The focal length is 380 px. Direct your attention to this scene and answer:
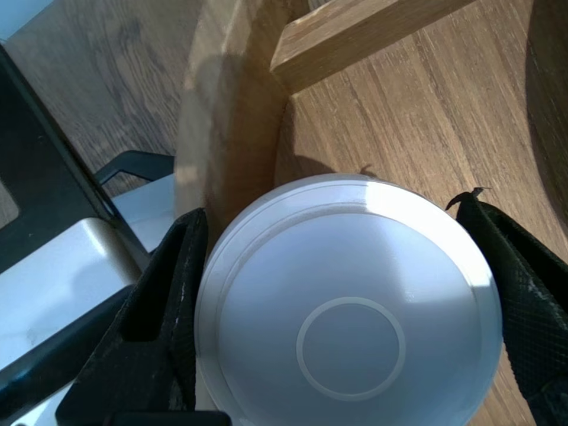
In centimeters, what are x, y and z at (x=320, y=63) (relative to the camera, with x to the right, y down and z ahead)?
(1.8, -7.4, 19.0)

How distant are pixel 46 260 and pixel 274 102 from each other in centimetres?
18.1

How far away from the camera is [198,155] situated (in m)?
0.129

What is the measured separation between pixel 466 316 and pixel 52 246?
0.810ft

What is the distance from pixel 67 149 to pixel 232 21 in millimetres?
184

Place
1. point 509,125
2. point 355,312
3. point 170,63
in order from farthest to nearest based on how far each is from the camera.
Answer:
point 170,63 > point 509,125 > point 355,312

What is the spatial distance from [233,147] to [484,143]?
13.8cm

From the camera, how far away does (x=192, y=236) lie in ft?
0.314

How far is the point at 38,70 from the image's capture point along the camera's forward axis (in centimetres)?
82.5

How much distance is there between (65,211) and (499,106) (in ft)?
0.872

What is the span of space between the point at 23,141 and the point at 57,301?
11.2 cm

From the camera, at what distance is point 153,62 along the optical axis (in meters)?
0.781

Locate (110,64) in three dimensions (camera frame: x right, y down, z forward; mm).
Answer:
(-380, -326, 797)

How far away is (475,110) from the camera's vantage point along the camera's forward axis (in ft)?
0.668

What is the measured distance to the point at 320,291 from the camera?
0.080 m

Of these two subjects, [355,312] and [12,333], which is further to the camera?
[12,333]

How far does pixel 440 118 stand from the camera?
206mm

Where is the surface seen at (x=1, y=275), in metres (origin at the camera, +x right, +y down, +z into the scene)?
(-0.190, 0.042, 0.238)

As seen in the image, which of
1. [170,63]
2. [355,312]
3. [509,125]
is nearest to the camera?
[355,312]

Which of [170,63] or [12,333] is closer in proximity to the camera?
[12,333]

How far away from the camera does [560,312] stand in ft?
0.237

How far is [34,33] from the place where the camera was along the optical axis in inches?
32.15

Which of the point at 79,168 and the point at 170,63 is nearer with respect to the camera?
the point at 79,168
